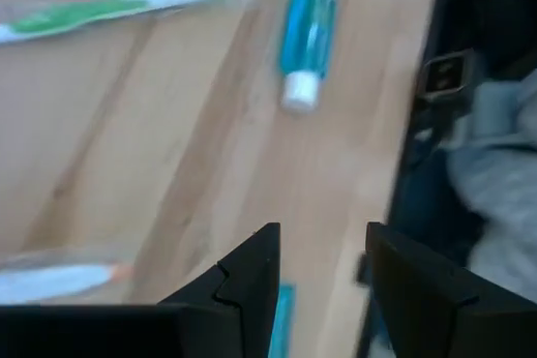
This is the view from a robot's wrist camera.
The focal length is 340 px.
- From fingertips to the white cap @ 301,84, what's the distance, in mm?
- around 136 mm
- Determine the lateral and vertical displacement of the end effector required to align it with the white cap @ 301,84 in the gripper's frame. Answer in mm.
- 4 mm to the left and 36 mm up
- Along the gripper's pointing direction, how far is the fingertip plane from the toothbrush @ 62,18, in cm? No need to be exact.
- around 7 cm
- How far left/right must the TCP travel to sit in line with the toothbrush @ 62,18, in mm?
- 115 mm to the left
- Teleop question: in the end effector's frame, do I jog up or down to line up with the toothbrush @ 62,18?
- up
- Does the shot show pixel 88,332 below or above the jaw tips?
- below
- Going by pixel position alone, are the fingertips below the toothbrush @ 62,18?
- yes
